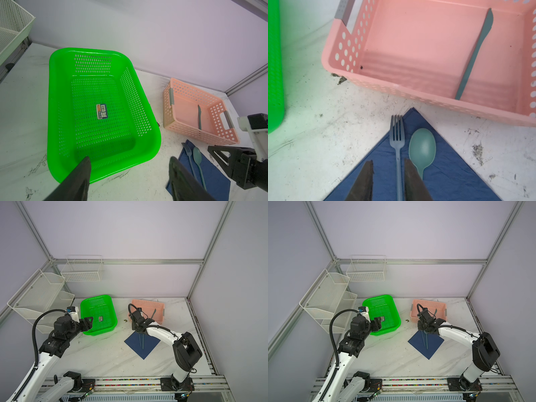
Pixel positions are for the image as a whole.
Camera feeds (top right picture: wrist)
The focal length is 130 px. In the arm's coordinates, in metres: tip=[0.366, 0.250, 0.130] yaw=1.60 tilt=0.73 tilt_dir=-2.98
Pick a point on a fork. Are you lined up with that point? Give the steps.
Fork: at (396, 137)
Where the gripper would land if lowered straight down: (394, 148)
Error right in the image: about 0.005 m
Error up in the image: about 0.014 m
Image right, in the arm's axes = (cos(yaw), sin(yaw)) = (cos(1.60), sin(1.60)) = (-0.029, 1.000)
Image up, in the arm's axes = (-sin(yaw), cos(yaw)) = (-1.000, -0.029)
Move = error right * image right + error up * image up = 0.005 * (-0.029, 1.000) + 0.014 * (-1.000, -0.029) = (-0.014, 0.005) m
Target = tip + move = (0.366, 0.250) + (-0.014, 0.005) = (0.352, 0.255) m
Length of the move = sqrt((-0.014)^2 + 0.005^2) = 0.015 m
Lined up (within 0.02 m)? 0.015 < 0.02, so yes
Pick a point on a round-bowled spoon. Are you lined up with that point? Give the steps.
Round-bowled spoon: at (422, 147)
Where the gripper would land if lowered straight down: (394, 148)
Error right in the image: about 0.043 m
Error up in the image: about 0.001 m
Image right, in the arm's axes = (cos(yaw), sin(yaw)) = (cos(1.60), sin(1.60)) = (-0.029, 1.000)
Image up, in the arm's axes = (-sin(yaw), cos(yaw)) = (-1.000, -0.029)
Move = error right * image right + error up * image up = 0.043 * (-0.029, 1.000) + 0.001 * (-1.000, -0.029) = (-0.002, 0.043) m
Target = tip + move = (0.366, 0.250) + (-0.002, 0.043) = (0.364, 0.293) m
Length of the move = sqrt((-0.002)^2 + 0.043^2) = 0.043 m
Lined up (within 0.02 m)? 0.043 >= 0.02, so no
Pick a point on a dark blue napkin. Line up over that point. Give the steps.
Dark blue napkin: at (452, 180)
Where the gripper would land if lowered straight down: (394, 148)
Error right in the image: about 0.084 m
Error up in the image: about -0.042 m
Image right, in the arm's axes = (cos(yaw), sin(yaw)) = (cos(1.60), sin(1.60)) = (-0.029, 1.000)
Image up, in the arm's axes = (-sin(yaw), cos(yaw)) = (-1.000, -0.029)
Move = error right * image right + error up * image up = 0.084 * (-0.029, 1.000) + (-0.042) * (-1.000, -0.029) = (0.040, 0.085) m
Target = tip + move = (0.366, 0.250) + (0.040, 0.085) = (0.406, 0.335) m
Length of the move = sqrt(0.040^2 + 0.085^2) = 0.094 m
Already lined up (within 0.02 m)? 0.094 >= 0.02, so no
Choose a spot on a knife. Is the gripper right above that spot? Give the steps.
Knife: at (476, 52)
Where the gripper would land if lowered straight down: (394, 148)
Error right in the image: about 0.144 m
Error up in the image: about 0.142 m
Image right, in the arm's axes = (cos(yaw), sin(yaw)) = (cos(1.60), sin(1.60)) = (-0.029, 1.000)
Image up, in the arm's axes = (-sin(yaw), cos(yaw)) = (-1.000, -0.029)
Move = error right * image right + error up * image up = 0.144 * (-0.029, 1.000) + 0.142 * (-1.000, -0.029) = (-0.146, 0.140) m
Target = tip + move = (0.366, 0.250) + (-0.146, 0.140) = (0.220, 0.390) m
Length of the move = sqrt((-0.146)^2 + 0.140^2) = 0.202 m
Lined up (within 0.02 m)? 0.202 >= 0.02, so no
